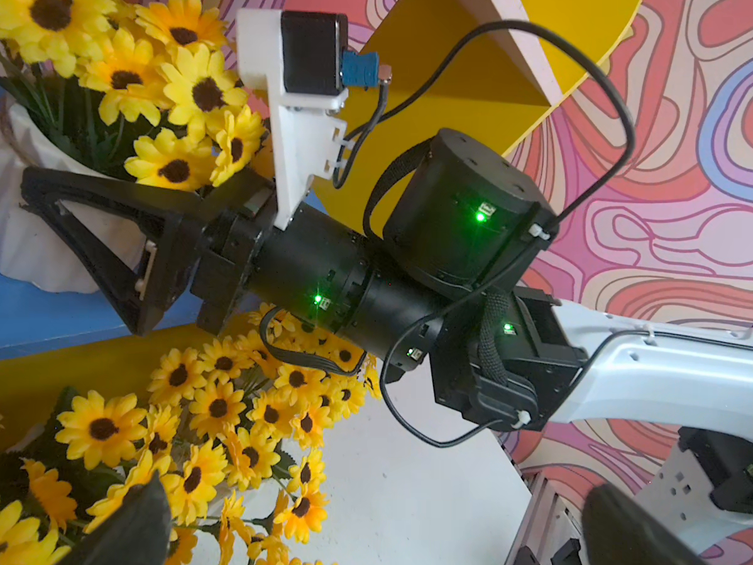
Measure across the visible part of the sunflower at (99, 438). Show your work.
Physical span ≈ 3.2 cm
Edge pixels: (97, 466), (103, 398)
Span in pixels = √((103 - 97)² + (466 - 398)²) = 68 px
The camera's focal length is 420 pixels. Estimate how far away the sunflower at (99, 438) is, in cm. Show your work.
Depth = focal length · physical span / span in pixels = 420 · 3.2 / 68 = 19.8 cm
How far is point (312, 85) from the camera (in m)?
0.19
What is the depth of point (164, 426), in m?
0.24
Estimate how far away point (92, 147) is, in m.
0.20
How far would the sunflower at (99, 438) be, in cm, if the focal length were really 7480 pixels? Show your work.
Depth = focal length · physical span / span in pixels = 7480 · 3.2 / 68 = 352.0 cm
